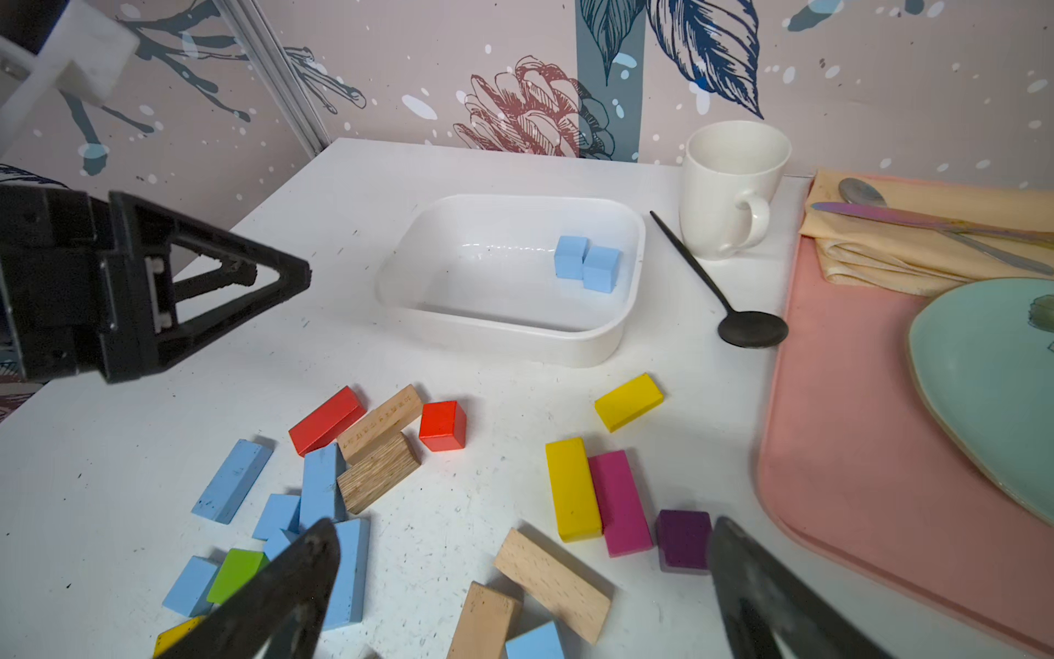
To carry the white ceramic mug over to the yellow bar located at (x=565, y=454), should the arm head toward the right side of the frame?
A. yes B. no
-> B. no
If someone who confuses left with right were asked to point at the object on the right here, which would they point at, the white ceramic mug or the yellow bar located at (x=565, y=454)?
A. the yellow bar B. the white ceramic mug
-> A. the yellow bar
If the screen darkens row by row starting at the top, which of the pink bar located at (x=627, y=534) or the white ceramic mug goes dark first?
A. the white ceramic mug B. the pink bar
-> A. the white ceramic mug
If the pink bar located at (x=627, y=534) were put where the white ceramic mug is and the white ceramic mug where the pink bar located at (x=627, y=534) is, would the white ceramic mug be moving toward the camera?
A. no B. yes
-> B. yes
